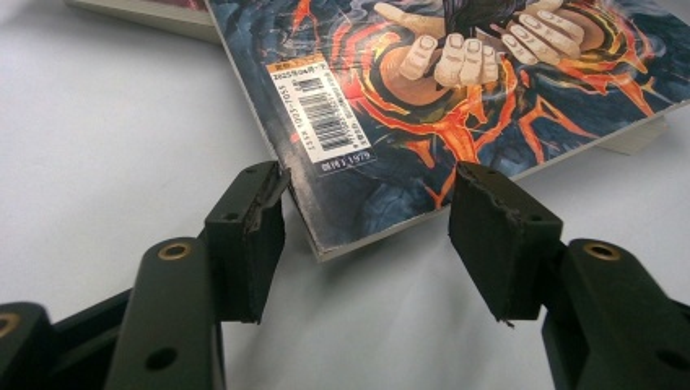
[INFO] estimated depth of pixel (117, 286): 3.9 inches
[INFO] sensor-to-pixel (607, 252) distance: 2.6 inches
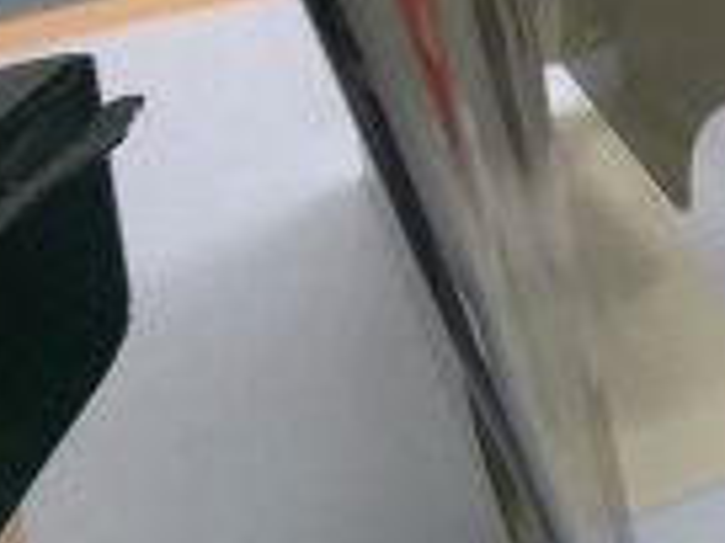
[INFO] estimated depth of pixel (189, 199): 15.2 inches
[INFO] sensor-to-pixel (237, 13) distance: 17.2 inches
